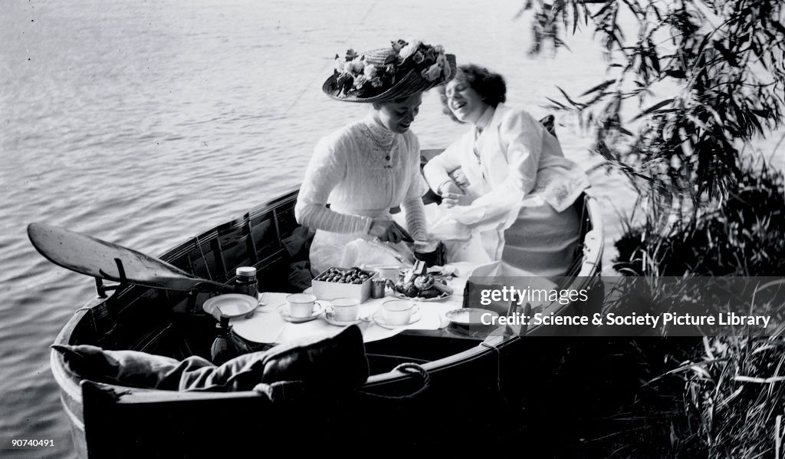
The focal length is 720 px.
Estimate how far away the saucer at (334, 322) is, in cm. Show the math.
Edges: (321, 315), (369, 322)
Actual size: about 17.1 cm
Size in pixels = sqrt((369 - 321)^2 + (322 - 315)^2) = 49 px
Depth = focal length * actual size / size in pixels = 720 * 17.1 / 49 = 251.3 cm
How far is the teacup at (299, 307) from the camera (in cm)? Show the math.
Edges: (286, 302), (315, 302)
Actual size: about 10.3 cm
Size in pixels = 315 - 286 = 29 px
Depth = focal length * actual size / size in pixels = 720 * 10.3 / 29 = 255.7 cm
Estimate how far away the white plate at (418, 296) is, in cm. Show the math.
Edges: (393, 294), (449, 296)
Actual size: about 21.7 cm
Size in pixels = sqrt((449 - 393)^2 + (296 - 294)^2) = 56 px
Depth = focal length * actual size / size in pixels = 720 * 21.7 / 56 = 279.0 cm
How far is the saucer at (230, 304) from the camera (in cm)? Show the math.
Edges: (202, 306), (258, 306)
Actual size: about 20.3 cm
Size in pixels = 258 - 202 = 56 px
Depth = focal length * actual size / size in pixels = 720 * 20.3 / 56 = 261.0 cm
